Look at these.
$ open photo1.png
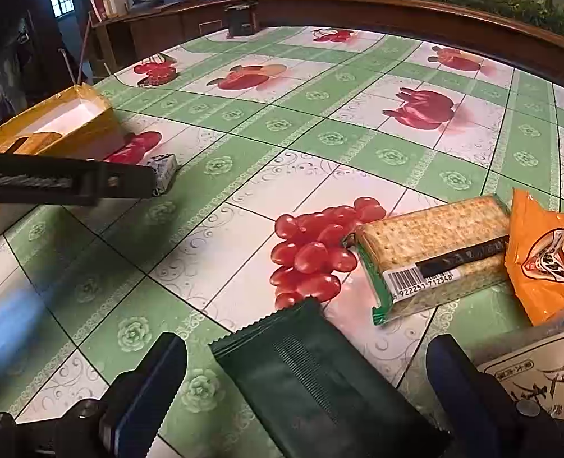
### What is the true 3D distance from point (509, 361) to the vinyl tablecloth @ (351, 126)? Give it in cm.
22 cm

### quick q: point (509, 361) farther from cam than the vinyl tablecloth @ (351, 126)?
no

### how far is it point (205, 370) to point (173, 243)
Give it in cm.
9 cm

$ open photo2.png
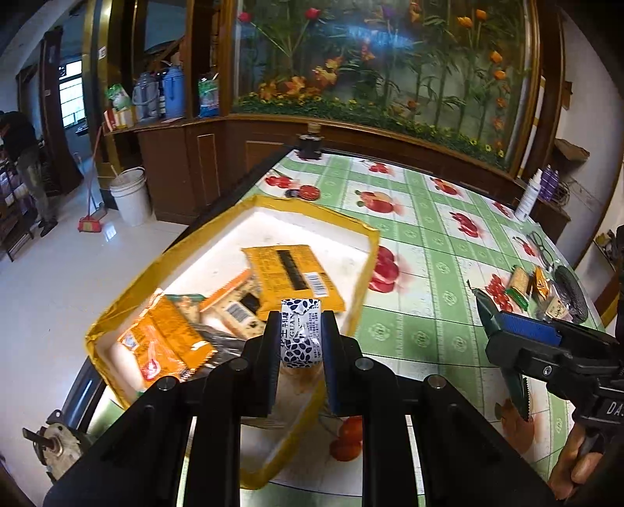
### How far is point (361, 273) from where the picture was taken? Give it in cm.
28 cm

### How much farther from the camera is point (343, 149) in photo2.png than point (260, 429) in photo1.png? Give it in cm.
107 cm

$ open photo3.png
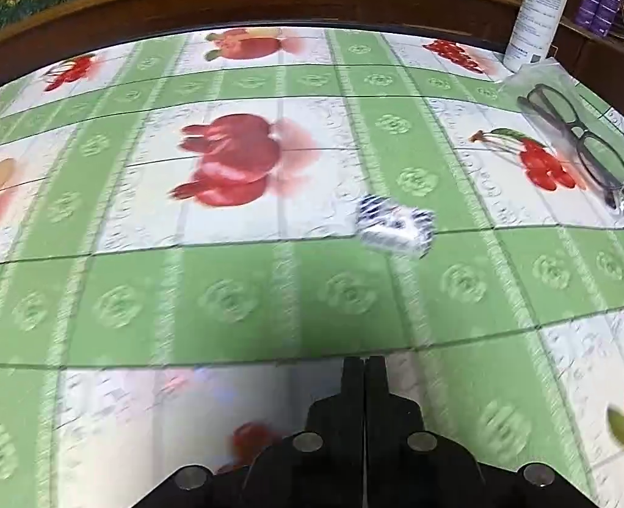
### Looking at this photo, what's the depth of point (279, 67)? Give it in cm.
29 cm

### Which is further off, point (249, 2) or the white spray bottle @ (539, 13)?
point (249, 2)

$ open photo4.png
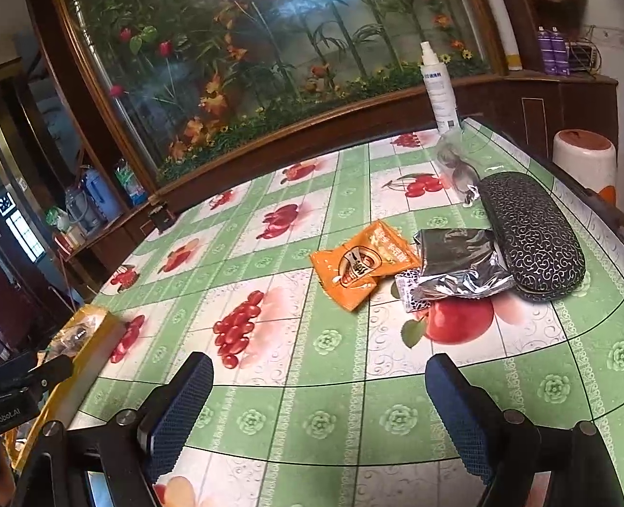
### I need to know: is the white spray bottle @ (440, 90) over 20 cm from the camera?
yes

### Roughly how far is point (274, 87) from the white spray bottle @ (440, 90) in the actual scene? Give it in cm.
97 cm

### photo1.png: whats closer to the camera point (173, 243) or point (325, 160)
point (173, 243)

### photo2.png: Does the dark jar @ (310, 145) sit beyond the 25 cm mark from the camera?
yes

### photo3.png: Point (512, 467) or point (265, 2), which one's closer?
point (512, 467)

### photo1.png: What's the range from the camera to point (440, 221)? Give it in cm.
16 cm

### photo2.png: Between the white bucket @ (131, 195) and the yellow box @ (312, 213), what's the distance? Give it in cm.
169 cm

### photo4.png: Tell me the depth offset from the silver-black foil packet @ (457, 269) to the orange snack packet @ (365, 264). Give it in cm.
5 cm

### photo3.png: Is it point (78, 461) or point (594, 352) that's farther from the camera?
point (594, 352)

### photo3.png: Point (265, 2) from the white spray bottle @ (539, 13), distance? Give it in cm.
80 cm

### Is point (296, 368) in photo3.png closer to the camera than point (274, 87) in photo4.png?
yes

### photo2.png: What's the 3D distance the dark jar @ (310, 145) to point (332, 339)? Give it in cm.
56 cm

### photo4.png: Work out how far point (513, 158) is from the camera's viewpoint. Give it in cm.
29 cm

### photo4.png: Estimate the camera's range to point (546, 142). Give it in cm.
93 cm

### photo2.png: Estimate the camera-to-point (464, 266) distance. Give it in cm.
31 cm

